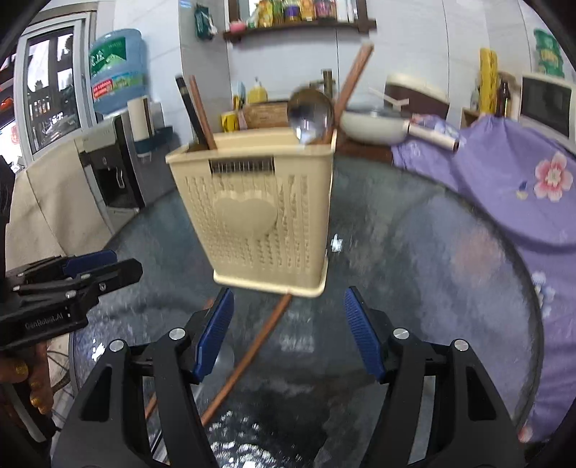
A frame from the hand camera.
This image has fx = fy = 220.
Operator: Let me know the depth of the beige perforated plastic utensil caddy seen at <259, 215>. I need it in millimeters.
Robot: 181 millimeters
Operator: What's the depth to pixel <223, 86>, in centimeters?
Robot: 96.1 centimeters
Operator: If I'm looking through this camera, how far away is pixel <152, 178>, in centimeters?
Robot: 84.4 centimeters
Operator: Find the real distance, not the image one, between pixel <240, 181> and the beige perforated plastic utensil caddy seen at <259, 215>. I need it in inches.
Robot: 1.3 inches
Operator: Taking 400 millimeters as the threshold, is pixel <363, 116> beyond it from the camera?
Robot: yes
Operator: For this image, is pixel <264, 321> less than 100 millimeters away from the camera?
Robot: no
